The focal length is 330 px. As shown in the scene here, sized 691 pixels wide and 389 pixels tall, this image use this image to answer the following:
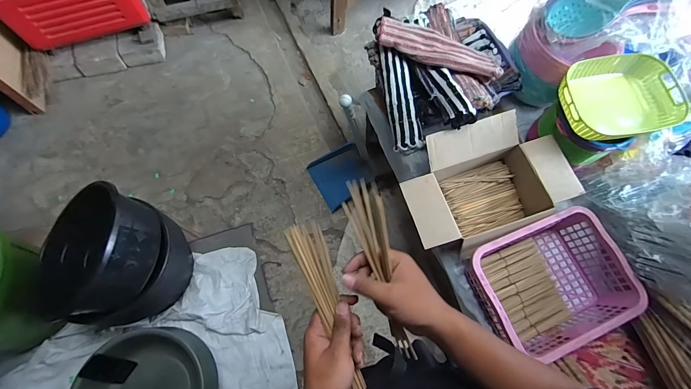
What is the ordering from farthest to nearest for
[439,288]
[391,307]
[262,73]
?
[262,73], [439,288], [391,307]

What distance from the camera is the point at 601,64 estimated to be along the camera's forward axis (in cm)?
97.1

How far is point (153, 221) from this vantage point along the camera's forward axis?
3.475 ft

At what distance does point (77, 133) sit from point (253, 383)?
1.374 metres

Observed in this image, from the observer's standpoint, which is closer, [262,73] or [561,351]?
[561,351]

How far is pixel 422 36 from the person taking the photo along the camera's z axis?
0.981 m

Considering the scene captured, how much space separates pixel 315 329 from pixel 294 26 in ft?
5.981

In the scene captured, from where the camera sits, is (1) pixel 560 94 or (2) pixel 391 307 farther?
(1) pixel 560 94

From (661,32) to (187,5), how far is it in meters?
1.858

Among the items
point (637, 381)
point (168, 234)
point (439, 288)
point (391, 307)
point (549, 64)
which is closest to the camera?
point (391, 307)

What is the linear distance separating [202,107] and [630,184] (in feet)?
5.629

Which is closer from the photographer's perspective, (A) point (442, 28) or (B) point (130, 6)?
(A) point (442, 28)

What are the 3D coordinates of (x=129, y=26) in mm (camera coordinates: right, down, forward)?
(-1006, -779, 1550)

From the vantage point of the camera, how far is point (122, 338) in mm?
1077

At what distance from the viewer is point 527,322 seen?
0.932m

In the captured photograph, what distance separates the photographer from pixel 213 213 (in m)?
1.439

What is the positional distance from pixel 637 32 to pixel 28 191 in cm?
221.0

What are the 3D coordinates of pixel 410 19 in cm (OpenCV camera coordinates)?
(19.9, -53.4, 101.8)

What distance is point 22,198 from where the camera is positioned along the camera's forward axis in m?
1.410

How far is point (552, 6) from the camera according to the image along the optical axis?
96.3 centimetres

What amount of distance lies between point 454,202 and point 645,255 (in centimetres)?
49.4

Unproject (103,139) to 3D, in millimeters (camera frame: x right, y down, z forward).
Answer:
(-1101, -248, 1518)

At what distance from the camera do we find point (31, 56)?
1.490 metres
